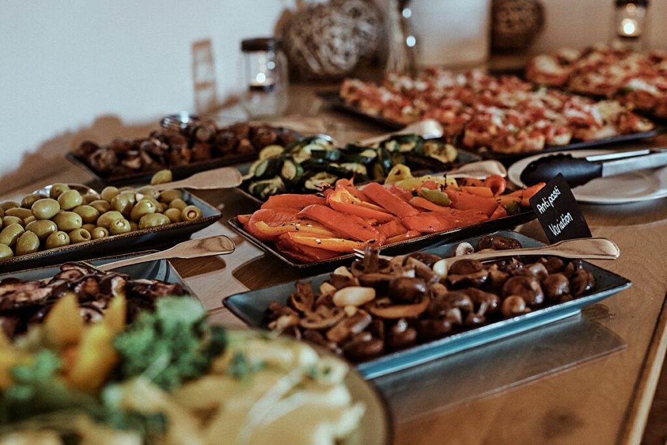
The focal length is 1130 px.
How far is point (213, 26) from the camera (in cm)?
191.9
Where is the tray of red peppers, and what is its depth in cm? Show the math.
Position in the image: (382, 215)
Opposite edges: (234, 229), (542, 186)
Apparent span = sqrt((542 - 234)^2 + (229 - 186)^2) = 311 px
Actual span: about 31.3 cm
Depth = focal length * actual span / apparent span = 1130 * 31.3 / 311 = 113.7 cm
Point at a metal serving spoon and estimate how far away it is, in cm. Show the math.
Position in the image: (550, 249)
Opposite edges: (356, 257), (616, 247)
Apparent span = sqrt((616 - 356)^2 + (257 - 247)^2) = 260 px
Actual span: about 23.3 cm
Depth = focal length * actual span / apparent span = 1130 * 23.3 / 260 = 101.3 cm
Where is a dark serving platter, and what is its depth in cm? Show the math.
Position in the image: (453, 341)
Opposite edges: (236, 315), (630, 285)
Apparent span = sqrt((630 - 236)^2 + (315 - 285)^2) = 395 px
Actual span: about 32.6 cm
Depth = focal length * actual span / apparent span = 1130 * 32.6 / 395 = 93.3 cm
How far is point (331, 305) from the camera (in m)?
0.92
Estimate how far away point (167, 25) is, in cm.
175.7
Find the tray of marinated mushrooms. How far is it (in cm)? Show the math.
Position in the image: (426, 301)
Opposite edges: (237, 315), (627, 281)
Apparent span = sqrt((627 - 237)^2 + (315 - 281)^2) = 391 px
Actual span: about 32.0 cm
Depth = focal length * actual span / apparent span = 1130 * 32.0 / 391 = 92.5 cm
